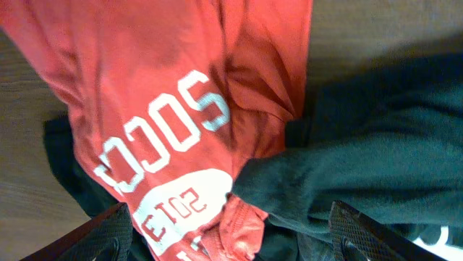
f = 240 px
Query: Am I supposed to move up or down in my camera frame to point at the red shirt at pixel (166, 94)?
Result: up
Query: Does aligning the hand with the red shirt at pixel (166, 94) involve moving right? Return a boolean.
Result: False
Query: Determine if the end effector, advanced 20 centimeters along its pointing direction, would still be short of the red shirt at pixel (166, 94). Return a boolean.
Result: False
